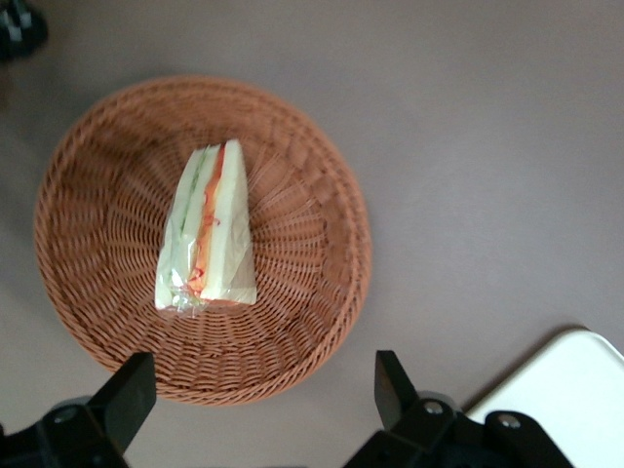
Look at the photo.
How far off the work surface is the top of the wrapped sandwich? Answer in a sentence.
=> Measured up from the work surface, the highest point of the wrapped sandwich is at 135 mm.
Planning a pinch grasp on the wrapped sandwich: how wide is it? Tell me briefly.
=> Edge to edge, the wrapped sandwich spans 67 mm.
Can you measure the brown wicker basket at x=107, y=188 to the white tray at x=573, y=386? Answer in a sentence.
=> The distance separating the brown wicker basket at x=107, y=188 and the white tray at x=573, y=386 is roughly 514 mm.
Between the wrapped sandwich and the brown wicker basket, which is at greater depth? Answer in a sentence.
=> Between the wrapped sandwich and the brown wicker basket, the greater distance from the camera belongs to the brown wicker basket.
